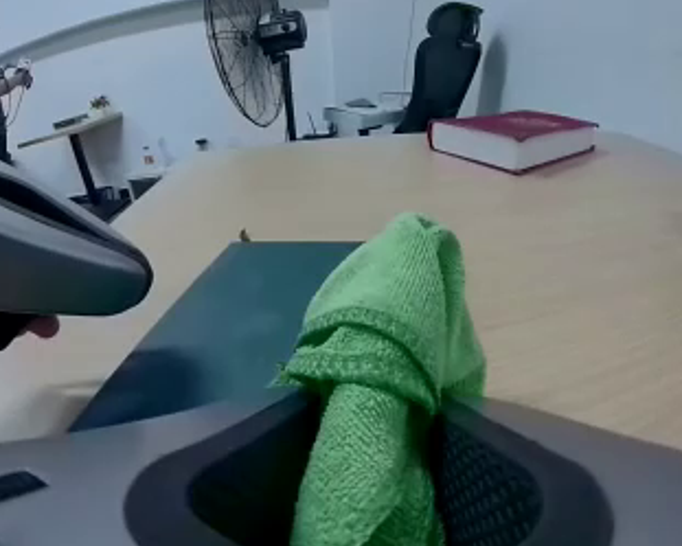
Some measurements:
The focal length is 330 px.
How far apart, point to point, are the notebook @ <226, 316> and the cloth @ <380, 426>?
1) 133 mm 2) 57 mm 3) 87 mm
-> 1) 133 mm
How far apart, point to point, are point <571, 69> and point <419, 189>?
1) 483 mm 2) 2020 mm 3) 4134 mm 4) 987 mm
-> 4) 987 mm
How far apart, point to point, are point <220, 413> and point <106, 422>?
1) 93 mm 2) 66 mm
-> 1) 93 mm
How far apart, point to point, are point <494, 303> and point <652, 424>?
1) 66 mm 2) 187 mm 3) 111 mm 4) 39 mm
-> 3) 111 mm
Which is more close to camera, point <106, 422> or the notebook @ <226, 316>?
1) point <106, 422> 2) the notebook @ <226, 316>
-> 1) point <106, 422>
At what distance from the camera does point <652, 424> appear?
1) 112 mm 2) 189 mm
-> 1) 112 mm
